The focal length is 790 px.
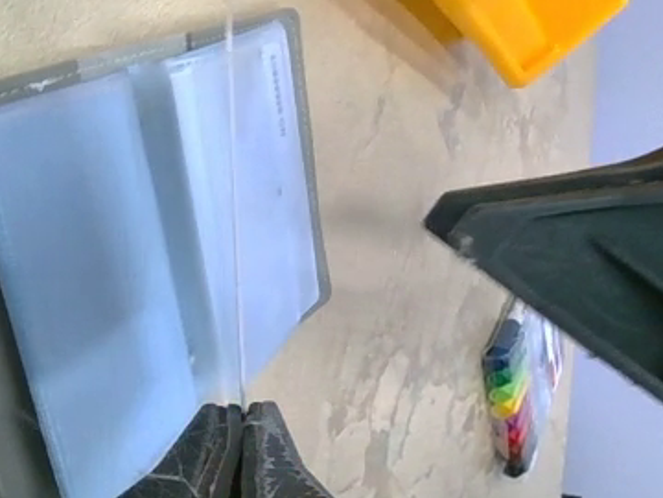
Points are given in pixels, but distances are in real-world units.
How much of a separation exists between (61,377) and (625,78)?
0.689 m

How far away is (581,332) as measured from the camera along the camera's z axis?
0.207 m

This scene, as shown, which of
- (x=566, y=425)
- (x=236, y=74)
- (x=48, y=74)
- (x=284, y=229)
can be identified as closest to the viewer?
(x=48, y=74)

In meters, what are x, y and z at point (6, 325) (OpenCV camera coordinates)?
(-0.066, 0.016, 0.156)

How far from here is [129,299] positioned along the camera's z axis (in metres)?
0.185

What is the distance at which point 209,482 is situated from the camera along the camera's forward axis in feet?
0.324

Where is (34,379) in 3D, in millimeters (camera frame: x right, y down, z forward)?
(-60, 26, 155)

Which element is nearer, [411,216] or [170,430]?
[170,430]

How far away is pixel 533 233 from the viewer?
0.202m

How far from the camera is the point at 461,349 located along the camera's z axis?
17.32 inches

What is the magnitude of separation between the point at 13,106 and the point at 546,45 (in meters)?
0.307

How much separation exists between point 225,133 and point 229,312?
51mm

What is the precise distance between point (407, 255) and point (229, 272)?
6.24 inches

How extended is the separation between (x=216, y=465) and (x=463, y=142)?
1.133 ft

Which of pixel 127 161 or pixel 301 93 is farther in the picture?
pixel 301 93

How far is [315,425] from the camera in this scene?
0.976ft

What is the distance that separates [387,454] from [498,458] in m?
0.178

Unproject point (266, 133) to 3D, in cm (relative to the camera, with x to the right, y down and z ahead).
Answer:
(-2.0, -3.4, 23.9)

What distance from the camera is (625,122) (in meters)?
0.738

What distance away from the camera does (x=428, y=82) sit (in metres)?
0.383

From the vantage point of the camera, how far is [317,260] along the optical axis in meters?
0.280

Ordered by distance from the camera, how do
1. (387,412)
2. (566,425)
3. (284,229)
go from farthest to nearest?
(566,425), (387,412), (284,229)

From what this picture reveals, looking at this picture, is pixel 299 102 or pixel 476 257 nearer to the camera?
pixel 476 257
